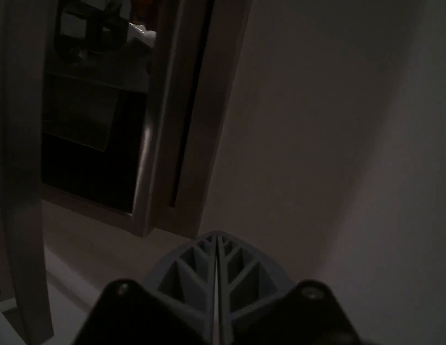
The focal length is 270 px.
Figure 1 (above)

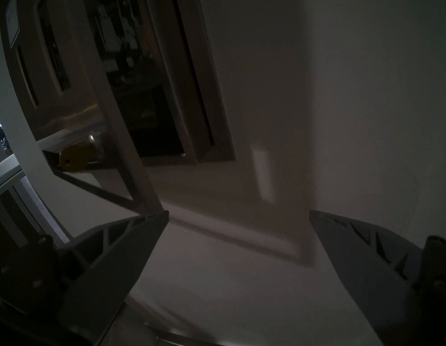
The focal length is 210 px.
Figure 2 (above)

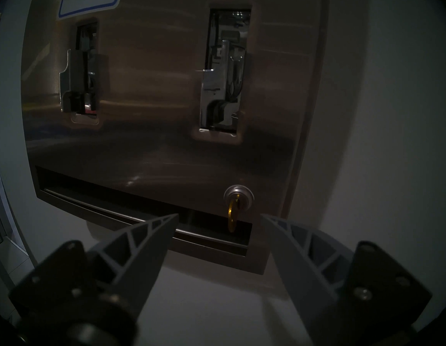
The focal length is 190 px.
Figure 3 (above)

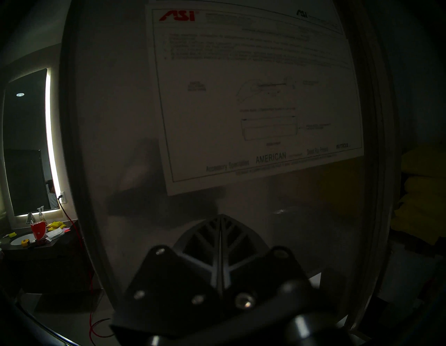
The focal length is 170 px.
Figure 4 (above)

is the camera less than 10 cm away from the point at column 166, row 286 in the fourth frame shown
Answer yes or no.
yes
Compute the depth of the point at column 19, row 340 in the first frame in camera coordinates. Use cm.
36.9
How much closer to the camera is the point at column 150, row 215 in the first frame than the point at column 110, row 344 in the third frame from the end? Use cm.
81.5
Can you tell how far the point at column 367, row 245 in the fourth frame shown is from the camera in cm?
21.0
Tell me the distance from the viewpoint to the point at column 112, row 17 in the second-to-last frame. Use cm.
11.0
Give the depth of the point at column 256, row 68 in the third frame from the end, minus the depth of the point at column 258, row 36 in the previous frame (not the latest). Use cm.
10.3
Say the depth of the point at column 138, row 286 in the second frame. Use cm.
65.3
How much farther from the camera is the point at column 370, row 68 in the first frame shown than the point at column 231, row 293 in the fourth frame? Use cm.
11.4
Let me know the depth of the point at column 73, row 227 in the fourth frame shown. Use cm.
140.3
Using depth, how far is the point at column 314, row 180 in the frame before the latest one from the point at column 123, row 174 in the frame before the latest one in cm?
18.2
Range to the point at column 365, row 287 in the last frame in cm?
20.4
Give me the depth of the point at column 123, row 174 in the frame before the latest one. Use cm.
15.6
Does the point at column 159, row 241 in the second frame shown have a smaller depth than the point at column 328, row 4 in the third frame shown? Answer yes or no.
no
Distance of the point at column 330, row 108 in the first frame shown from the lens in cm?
18.0
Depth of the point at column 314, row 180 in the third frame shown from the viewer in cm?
18.7
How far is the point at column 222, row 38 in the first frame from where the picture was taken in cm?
17.4
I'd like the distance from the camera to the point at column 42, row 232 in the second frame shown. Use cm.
161.9
